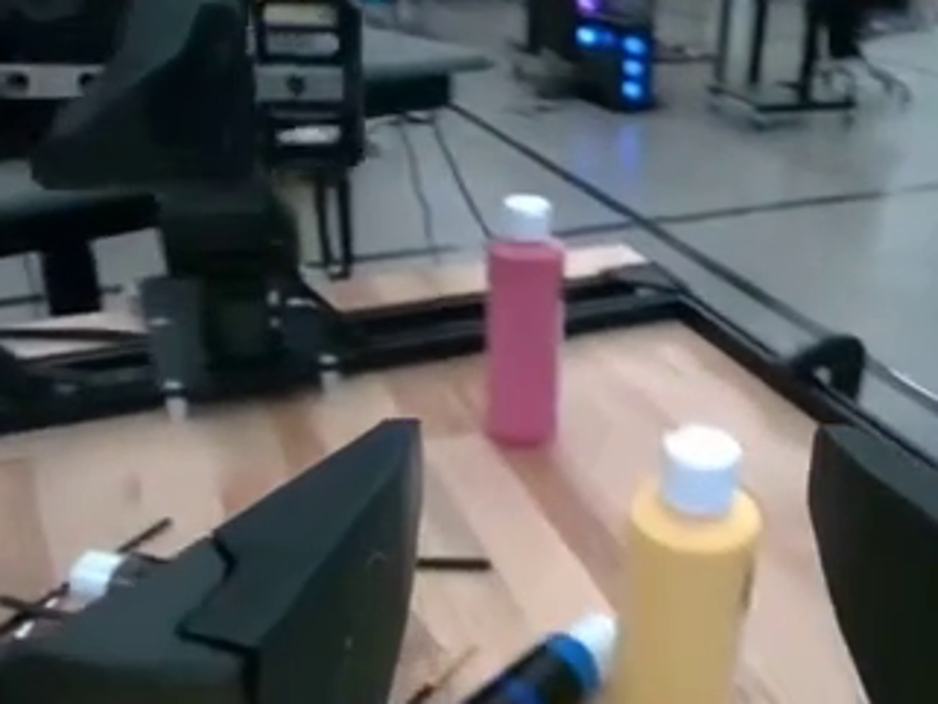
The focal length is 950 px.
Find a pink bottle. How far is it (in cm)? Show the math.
Location: (524, 249)
Opposite edges: (524, 197), (524, 445)
Size in the image = 445 - 197 = 248 px
Real size: about 16.6 cm
Depth = focal length * real size / size in the image = 950 * 16.6 / 248 = 63.6 cm
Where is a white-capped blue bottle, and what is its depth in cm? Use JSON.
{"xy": [544, 687], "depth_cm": 40.9}
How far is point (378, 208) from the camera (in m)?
3.561
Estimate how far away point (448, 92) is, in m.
1.171
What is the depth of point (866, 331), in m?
2.765
